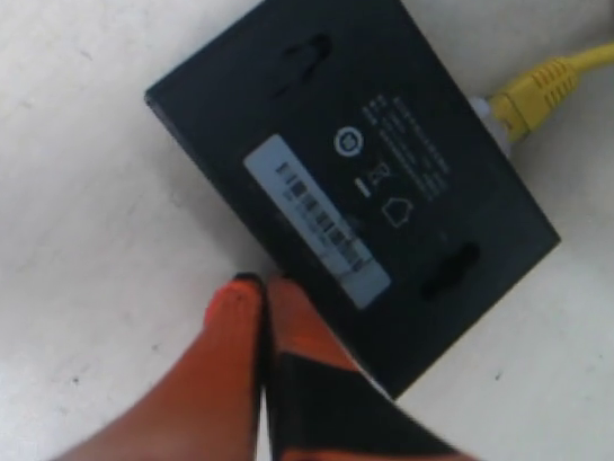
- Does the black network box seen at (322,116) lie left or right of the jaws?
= right
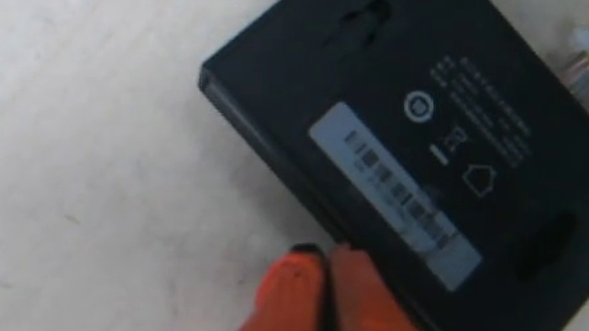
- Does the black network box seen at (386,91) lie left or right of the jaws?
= right
